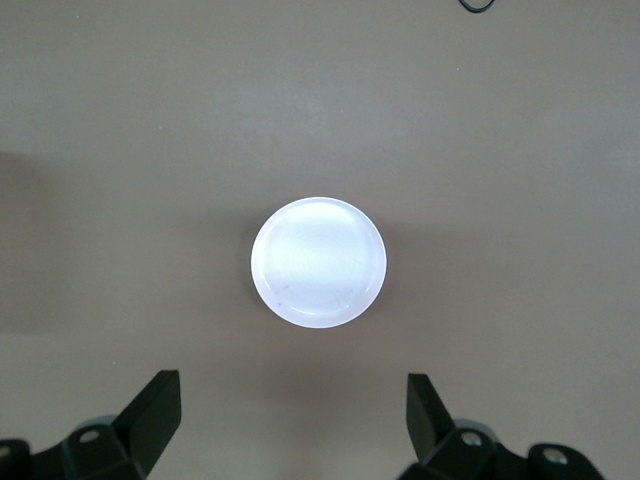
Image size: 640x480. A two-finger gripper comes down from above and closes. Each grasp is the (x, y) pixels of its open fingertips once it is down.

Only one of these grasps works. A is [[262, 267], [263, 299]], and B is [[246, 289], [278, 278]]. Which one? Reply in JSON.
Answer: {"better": "B", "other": "too_narrow"}

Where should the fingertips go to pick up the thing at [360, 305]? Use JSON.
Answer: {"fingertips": [[331, 262], [391, 259]]}

